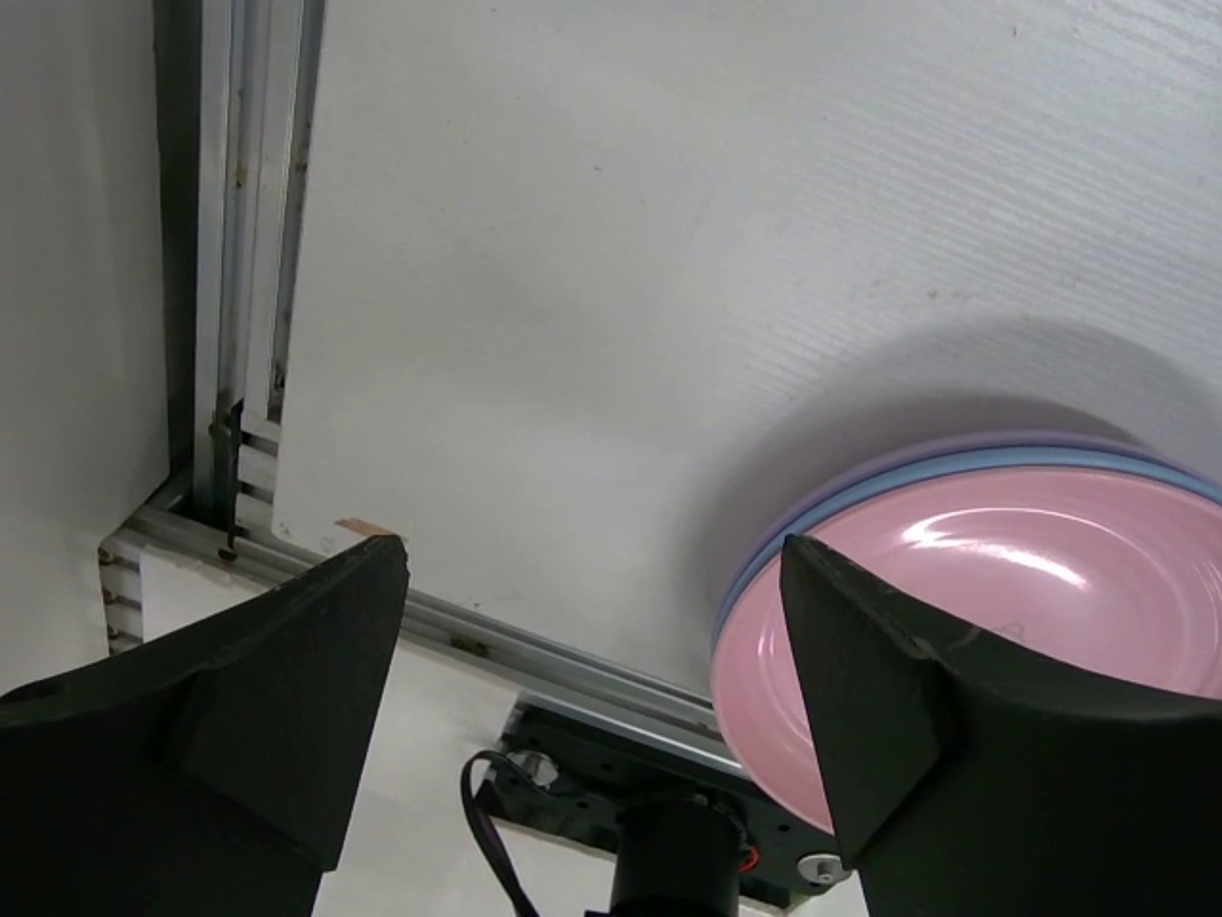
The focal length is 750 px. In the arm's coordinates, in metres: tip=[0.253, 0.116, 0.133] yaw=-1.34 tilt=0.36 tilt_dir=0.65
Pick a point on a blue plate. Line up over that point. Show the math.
Blue plate: pixel (978, 459)
Going straight down, the gripper lands at: (654, 329)
Gap right in the image: about 0.101 m
Gap up in the image: about -0.024 m
Image right, in the arm's axes = (cos(yaw), sin(yaw)) = (cos(-1.34), sin(-1.34)) = (0.229, -0.973)
Image up, in the arm's axes = (-sin(yaw), cos(yaw)) = (0.973, 0.229)
Move = gap right * image right + gap up * image up = 0.101 * (0.229, -0.973) + (-0.024) * (0.973, 0.229) = (0.000, -0.104) m
New position = tip + move = (0.253, 0.116) + (0.000, -0.104) = (0.253, 0.012) m
Distance to move = sqrt(0.000^2 + (-0.104)^2) = 0.104 m
Lined up to begin with (within 0.02 m)? 0.104 >= 0.02, so no
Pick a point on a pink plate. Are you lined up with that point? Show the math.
Pink plate: pixel (1093, 568)
Going straight down, the gripper lands at: (654, 329)
Gap right in the image: about 0.159 m
Gap up in the image: about -0.077 m
Image right, in the arm's axes = (cos(yaw), sin(yaw)) = (cos(-1.34), sin(-1.34)) = (0.229, -0.973)
Image up, in the arm's axes = (-sin(yaw), cos(yaw)) = (0.973, 0.229)
Move = gap right * image right + gap up * image up = 0.159 * (0.229, -0.973) + (-0.077) * (0.973, 0.229) = (-0.039, -0.172) m
New position = tip + move = (0.253, 0.116) + (-0.039, -0.172) = (0.214, -0.056) m
Distance to move = sqrt((-0.039)^2 + (-0.172)^2) = 0.176 m
Lined up (within 0.02 m)? 0.176 >= 0.02, so no
